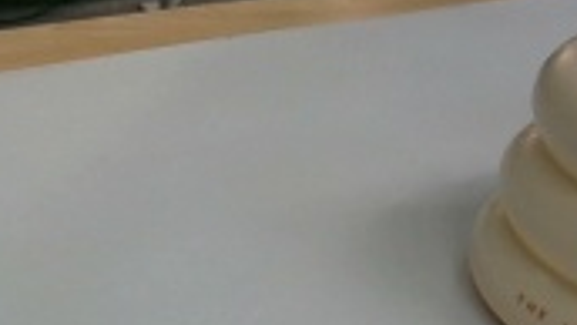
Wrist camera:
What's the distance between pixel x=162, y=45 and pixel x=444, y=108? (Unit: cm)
18.7
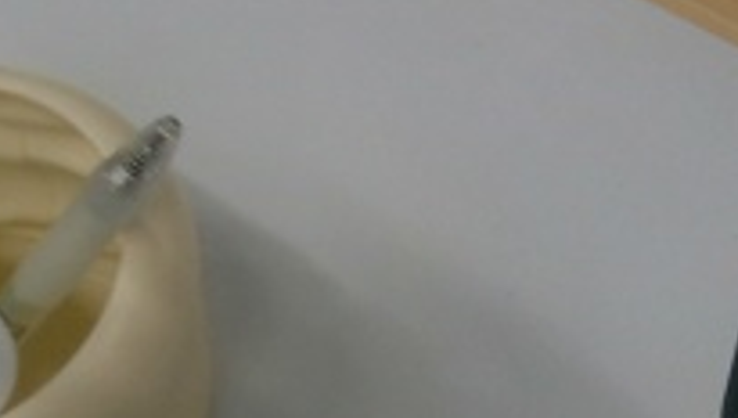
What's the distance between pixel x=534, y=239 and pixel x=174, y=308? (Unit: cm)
15.6
